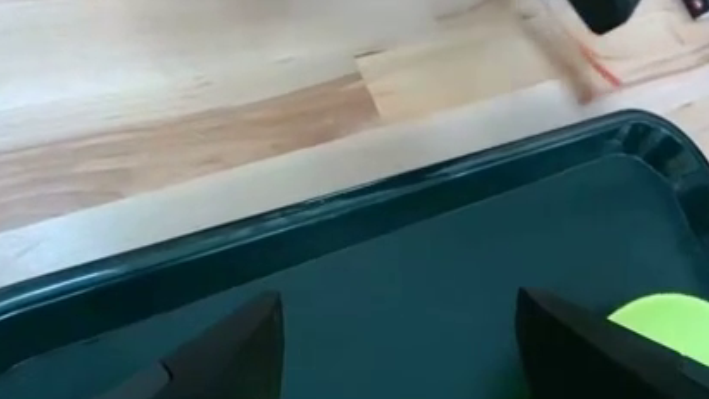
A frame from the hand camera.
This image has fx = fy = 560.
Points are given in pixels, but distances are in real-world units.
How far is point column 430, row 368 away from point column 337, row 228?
7cm.
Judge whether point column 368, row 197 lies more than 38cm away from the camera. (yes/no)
No.
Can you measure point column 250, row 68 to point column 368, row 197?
8cm.
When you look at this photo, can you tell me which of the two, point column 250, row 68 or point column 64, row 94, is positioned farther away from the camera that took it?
Point column 250, row 68.
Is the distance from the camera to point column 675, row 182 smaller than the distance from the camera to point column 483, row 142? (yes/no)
No.
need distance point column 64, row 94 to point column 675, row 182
35cm.
